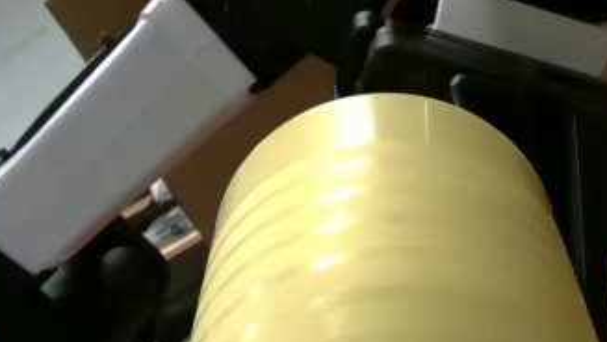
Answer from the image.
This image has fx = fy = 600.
The camera sees the surface at 496,274 at a depth of 7.8 centimetres.
The distance from the camera to the surface at 41,67 is 253.6 centimetres.
The surface at 253,21 is at a depth of 23.7 centimetres.
